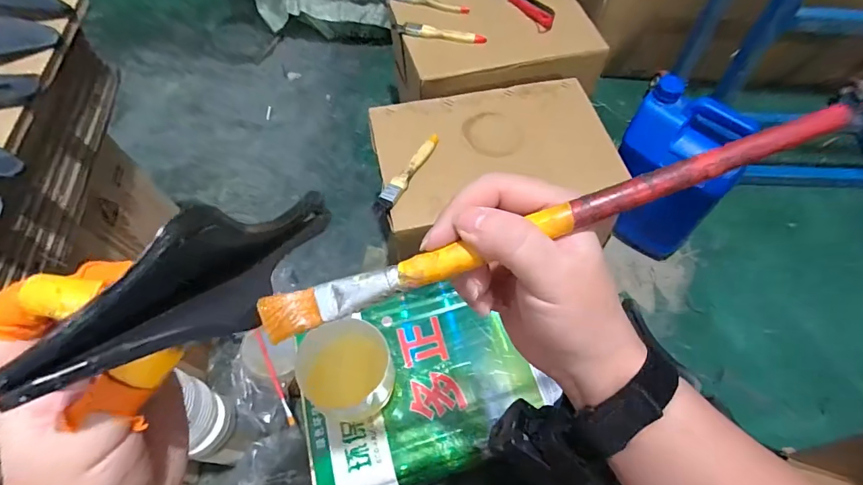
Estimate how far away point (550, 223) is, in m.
0.192
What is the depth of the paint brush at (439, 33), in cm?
77.0
